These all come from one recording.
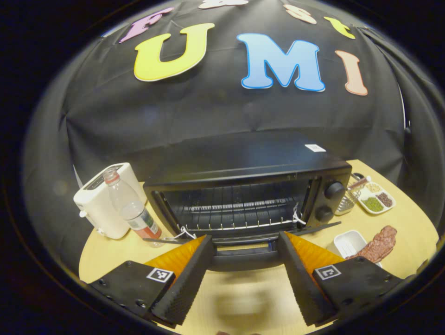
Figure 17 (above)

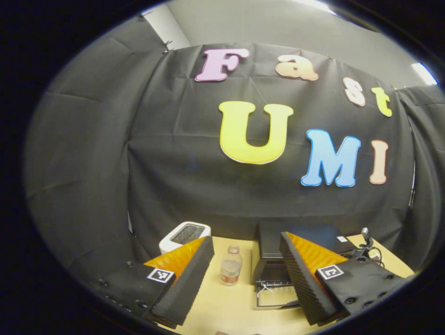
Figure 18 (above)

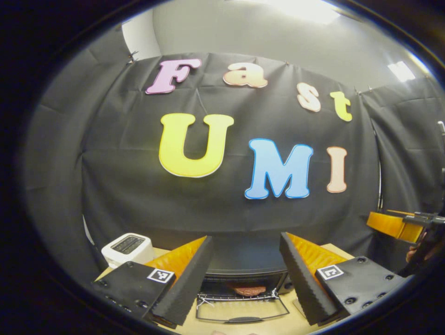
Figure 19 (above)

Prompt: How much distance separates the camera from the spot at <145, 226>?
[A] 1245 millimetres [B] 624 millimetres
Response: B

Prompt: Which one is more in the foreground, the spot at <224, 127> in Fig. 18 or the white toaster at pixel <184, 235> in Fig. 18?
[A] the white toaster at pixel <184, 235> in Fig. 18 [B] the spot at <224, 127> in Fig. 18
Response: A

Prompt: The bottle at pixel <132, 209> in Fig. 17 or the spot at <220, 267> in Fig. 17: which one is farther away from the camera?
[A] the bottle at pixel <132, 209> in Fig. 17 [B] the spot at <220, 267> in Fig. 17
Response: A

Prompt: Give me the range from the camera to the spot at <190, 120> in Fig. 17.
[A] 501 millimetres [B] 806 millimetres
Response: A

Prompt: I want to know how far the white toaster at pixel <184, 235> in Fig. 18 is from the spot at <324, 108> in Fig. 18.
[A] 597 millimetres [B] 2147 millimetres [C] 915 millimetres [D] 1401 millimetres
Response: C

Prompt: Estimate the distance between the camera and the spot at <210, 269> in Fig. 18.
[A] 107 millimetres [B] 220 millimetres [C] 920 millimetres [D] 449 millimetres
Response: D

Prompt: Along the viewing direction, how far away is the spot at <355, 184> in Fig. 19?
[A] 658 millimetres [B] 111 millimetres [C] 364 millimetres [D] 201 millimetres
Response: A

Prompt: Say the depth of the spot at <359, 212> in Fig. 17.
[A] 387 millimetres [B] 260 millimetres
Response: B

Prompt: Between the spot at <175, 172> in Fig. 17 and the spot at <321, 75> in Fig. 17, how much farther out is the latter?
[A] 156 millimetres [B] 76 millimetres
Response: A

